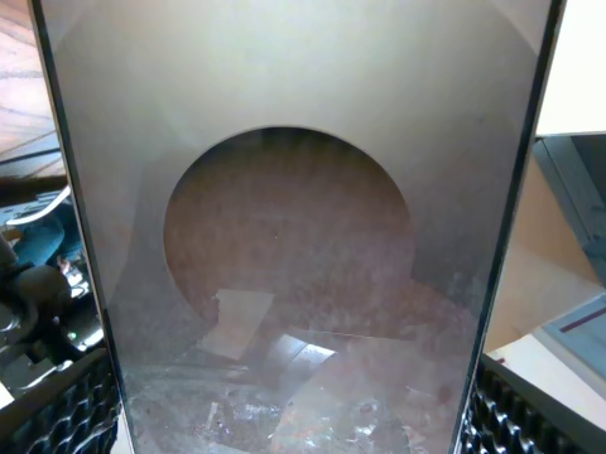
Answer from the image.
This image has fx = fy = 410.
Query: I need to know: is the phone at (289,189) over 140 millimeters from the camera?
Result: No
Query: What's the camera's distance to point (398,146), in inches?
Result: Somewhere near 3 inches.
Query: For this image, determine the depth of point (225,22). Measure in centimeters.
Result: 6 centimeters, roughly.
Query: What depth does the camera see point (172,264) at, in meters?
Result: About 0.08 meters from the camera.
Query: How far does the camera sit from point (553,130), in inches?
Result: Looks like 31 inches.
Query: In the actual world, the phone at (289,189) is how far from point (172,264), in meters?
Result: I'd say 0.03 meters.
